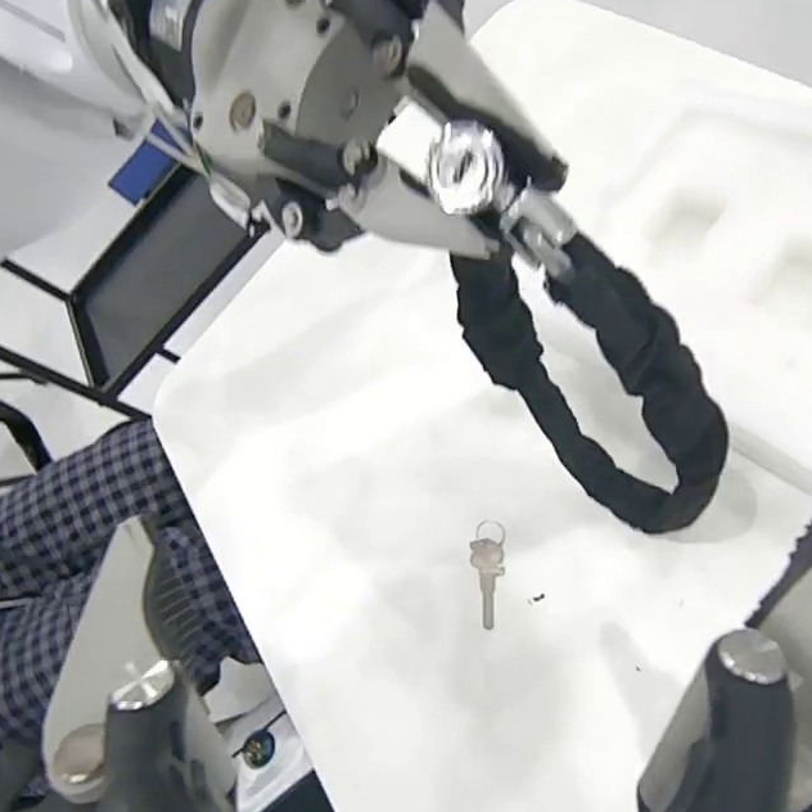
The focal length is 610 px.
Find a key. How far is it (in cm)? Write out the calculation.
Position in the image: (487, 581)
Edges: (487, 520), (487, 630)
Size in pixels = 630 − 520 = 110 px
Actual size ≈ 7.7 cm
Depth = focal length × actual size ÷ size in pixels = 610 × 7.7 ÷ 110 = 42.7 cm
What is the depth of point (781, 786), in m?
0.065
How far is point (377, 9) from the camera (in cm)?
16.2
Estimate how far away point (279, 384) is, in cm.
59.2
